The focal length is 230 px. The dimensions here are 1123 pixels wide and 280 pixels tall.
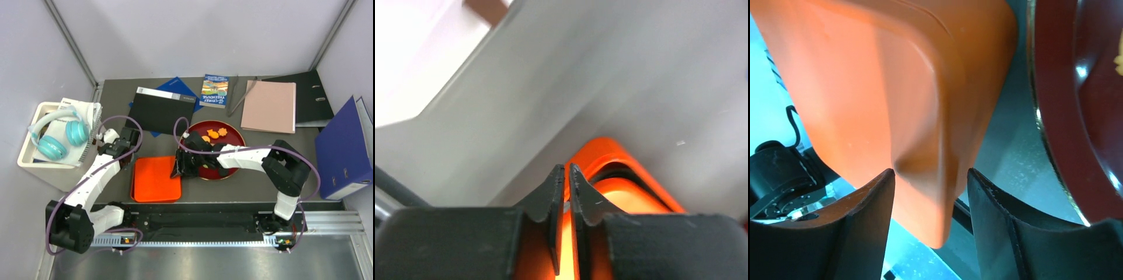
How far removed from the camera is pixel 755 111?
0.534 meters

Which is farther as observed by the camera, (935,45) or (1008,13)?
(1008,13)

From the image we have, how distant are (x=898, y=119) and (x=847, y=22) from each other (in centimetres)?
4.9

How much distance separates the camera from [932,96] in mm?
91

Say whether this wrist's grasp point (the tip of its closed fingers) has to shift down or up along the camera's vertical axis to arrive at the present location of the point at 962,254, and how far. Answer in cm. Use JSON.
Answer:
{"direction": "down", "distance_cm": 12.2}

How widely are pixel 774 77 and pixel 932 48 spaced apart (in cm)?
58.8

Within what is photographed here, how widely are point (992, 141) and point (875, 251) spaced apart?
4.25 inches

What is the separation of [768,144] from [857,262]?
0.996 feet

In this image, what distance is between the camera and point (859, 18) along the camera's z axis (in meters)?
0.095

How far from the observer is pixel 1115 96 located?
10.0cm

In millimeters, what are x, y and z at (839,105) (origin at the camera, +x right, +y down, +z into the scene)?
(-66, -25, 154)

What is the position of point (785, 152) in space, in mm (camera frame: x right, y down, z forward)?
(-203, 13, 303)

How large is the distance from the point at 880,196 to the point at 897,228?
344 millimetres

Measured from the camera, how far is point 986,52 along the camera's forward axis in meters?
0.100

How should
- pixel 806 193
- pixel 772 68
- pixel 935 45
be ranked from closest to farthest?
pixel 935 45, pixel 806 193, pixel 772 68

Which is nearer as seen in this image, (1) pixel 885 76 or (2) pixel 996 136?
(1) pixel 885 76

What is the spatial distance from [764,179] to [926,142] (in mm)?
266

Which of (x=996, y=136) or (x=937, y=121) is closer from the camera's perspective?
(x=937, y=121)

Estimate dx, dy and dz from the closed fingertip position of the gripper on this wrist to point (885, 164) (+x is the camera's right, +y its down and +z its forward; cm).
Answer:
(-3.2, -0.4, 0.9)

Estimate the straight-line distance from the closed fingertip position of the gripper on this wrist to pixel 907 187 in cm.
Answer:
1.9

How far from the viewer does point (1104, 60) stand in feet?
0.316

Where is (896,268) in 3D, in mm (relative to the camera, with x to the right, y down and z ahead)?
(-106, 331, 593)

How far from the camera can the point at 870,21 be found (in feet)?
0.301

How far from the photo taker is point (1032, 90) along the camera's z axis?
0.329 ft

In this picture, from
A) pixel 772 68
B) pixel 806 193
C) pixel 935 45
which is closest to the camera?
pixel 935 45

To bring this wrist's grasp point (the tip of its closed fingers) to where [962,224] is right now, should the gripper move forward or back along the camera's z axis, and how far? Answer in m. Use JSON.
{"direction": "forward", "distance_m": 0.111}

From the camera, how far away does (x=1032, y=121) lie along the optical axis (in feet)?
0.452
